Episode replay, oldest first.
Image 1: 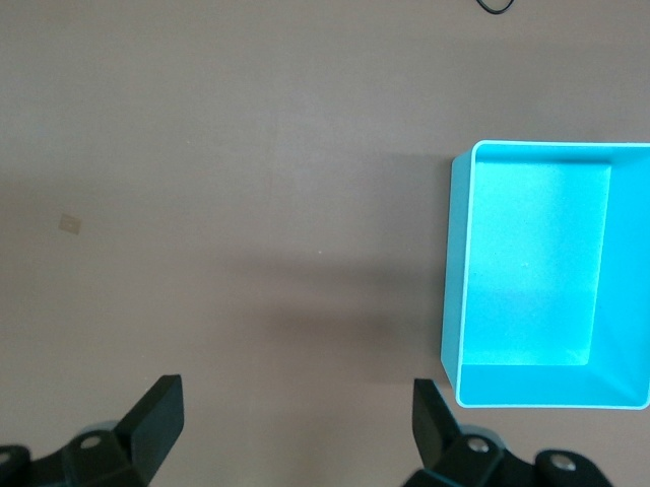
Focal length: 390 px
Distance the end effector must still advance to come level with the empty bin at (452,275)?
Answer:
353 mm.
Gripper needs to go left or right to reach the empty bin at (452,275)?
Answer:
Right.
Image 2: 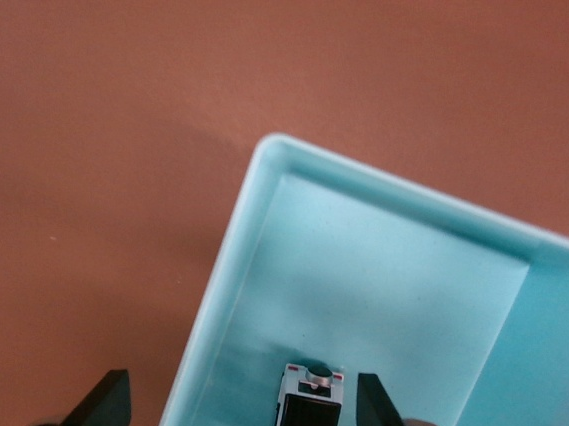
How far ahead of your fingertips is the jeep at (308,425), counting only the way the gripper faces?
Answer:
116 mm.
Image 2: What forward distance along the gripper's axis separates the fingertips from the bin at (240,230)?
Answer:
93 mm.
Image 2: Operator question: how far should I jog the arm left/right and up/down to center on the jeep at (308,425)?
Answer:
39 mm right / 93 mm down.
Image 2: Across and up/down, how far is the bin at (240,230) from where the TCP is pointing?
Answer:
9 mm left / 56 mm up.
